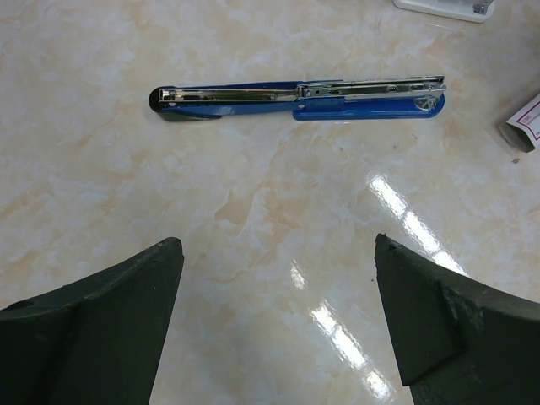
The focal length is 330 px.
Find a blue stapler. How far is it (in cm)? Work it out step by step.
Pixel: (413, 97)
Edges: (296, 81), (298, 119)
Apparent span = √((298 - 296)² + (119 - 81)²) = 38 px
Actual span ≈ 3.7 cm
Distance = focal length · actual span / apparent span = 330 · 3.7 / 38 = 32.1 cm
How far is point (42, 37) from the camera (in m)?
0.351
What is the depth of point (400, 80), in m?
0.310
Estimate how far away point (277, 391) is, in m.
0.286
